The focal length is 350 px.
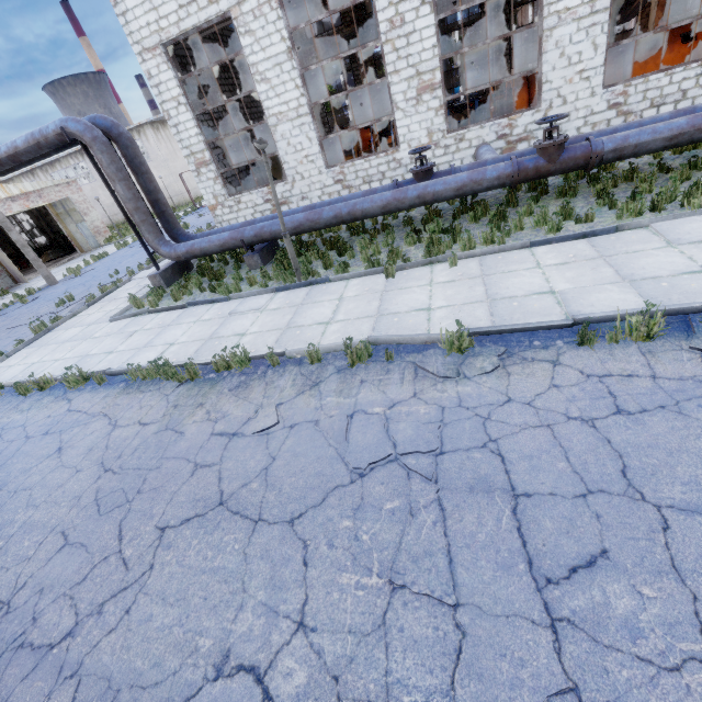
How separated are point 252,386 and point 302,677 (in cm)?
399

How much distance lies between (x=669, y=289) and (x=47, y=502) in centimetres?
932

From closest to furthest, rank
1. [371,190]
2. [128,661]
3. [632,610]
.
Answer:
[632,610], [128,661], [371,190]

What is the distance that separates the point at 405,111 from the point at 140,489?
13055mm

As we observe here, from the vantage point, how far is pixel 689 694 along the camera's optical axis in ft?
6.67

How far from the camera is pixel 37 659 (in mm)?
3203

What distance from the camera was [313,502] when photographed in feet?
12.3

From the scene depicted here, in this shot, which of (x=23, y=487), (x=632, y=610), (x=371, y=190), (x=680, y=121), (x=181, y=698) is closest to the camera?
(x=632, y=610)

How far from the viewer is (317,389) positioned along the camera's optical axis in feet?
17.5

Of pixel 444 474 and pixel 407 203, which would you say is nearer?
pixel 444 474

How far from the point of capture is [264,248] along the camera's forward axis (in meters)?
11.5

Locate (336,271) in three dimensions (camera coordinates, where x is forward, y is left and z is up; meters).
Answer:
(9.02, 0.38, 2.04)

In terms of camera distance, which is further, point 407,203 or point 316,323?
point 407,203

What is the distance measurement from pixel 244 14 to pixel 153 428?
13.1 m

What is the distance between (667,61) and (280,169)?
64.8 ft

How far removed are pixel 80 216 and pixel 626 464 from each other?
1330 inches

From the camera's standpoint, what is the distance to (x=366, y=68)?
84.7 feet

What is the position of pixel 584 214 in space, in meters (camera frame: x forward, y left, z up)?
(7.95, -5.28, 3.09)

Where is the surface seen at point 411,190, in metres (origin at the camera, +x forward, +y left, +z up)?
(9.18, -1.59, 4.20)

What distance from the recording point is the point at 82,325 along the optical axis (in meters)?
11.7

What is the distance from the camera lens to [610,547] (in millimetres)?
2711

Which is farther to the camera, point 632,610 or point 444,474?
point 444,474

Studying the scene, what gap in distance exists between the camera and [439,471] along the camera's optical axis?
3654 millimetres
